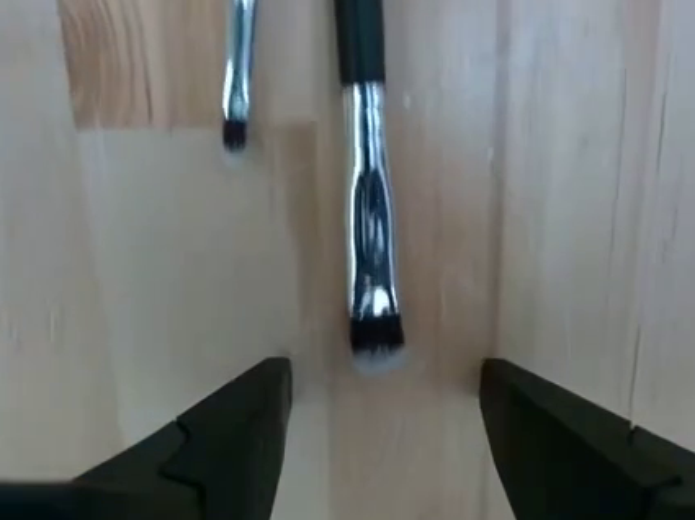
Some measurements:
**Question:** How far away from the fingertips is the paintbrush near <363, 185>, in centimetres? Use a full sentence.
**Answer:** From the fingertips, the distance to the paintbrush near <363, 185> comes to 3.9 cm.

